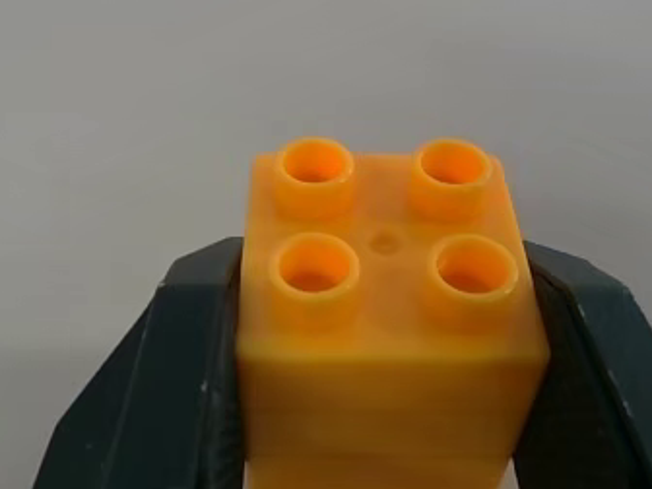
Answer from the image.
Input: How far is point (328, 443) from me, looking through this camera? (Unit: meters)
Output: The depth is 0.085 metres.
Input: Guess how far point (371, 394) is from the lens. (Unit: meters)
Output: Roughly 0.079 metres.
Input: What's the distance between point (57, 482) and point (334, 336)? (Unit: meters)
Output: They're about 0.029 metres apart.
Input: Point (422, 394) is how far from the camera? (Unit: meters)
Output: Looks like 0.079 metres.
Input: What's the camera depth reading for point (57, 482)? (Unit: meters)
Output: The depth is 0.062 metres.
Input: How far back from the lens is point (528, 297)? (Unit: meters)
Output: Around 0.081 metres.
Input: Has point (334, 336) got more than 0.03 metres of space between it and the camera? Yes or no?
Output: Yes.
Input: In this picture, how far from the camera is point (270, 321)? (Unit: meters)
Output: Approximately 0.079 metres.
